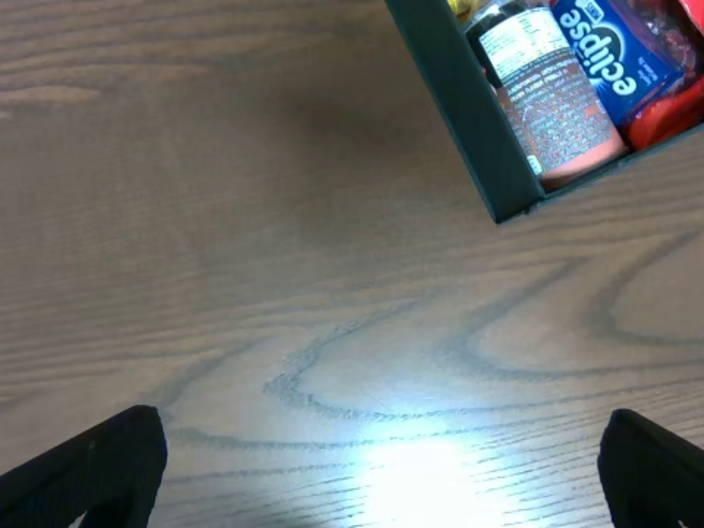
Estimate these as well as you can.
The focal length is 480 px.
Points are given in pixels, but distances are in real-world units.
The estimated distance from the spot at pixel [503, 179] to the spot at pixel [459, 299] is 0.084m.
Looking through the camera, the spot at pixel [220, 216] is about 0.313m away.
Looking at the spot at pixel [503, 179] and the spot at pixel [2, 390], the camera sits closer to the spot at pixel [503, 179].
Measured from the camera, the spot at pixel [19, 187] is 0.319m away.
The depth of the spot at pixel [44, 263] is 0.316m.
